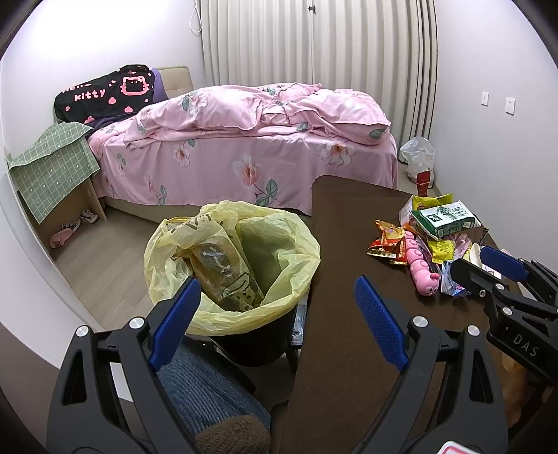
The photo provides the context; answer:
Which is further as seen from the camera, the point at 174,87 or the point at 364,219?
the point at 174,87

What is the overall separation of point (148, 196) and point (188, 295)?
3.767 ft

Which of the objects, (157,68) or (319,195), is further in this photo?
(157,68)

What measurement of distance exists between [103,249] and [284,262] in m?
1.333

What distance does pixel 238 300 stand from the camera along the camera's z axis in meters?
0.345

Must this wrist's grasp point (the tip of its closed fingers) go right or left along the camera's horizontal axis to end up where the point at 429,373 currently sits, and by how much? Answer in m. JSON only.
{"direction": "right", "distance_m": 0.048}

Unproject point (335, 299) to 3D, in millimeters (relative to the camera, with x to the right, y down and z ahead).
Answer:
(76, 98, 256)

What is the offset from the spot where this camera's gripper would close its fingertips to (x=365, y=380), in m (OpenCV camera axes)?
(0.095, 0.133, 0.038)

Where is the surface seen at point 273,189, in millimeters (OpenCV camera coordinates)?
(-11, -114, 736)

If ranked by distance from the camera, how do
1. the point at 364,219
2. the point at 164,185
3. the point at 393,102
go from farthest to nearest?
the point at 393,102 > the point at 164,185 > the point at 364,219

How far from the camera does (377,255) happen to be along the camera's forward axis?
1.012ft

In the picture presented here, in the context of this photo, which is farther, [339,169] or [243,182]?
[243,182]

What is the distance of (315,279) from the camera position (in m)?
0.284

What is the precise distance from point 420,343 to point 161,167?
103.3 centimetres

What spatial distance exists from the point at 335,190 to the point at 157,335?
1.549 feet

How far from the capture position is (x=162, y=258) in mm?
308

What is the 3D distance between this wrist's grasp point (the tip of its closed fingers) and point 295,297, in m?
0.132

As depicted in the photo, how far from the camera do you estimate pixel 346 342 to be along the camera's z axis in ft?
0.680

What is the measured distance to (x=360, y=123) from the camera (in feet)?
1.642

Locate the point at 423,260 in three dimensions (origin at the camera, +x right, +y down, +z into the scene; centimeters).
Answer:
(23.4, 6.0, 28.0)

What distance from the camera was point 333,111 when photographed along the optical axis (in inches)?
22.15

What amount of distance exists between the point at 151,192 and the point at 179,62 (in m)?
1.943

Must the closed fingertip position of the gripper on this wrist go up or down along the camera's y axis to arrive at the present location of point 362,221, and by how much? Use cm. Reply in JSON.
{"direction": "up", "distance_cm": 3.7}

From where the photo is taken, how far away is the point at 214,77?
87.20 inches

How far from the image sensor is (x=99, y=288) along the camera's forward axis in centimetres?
82.2

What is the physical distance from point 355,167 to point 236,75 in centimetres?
234.4

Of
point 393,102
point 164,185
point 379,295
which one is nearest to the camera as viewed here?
point 379,295
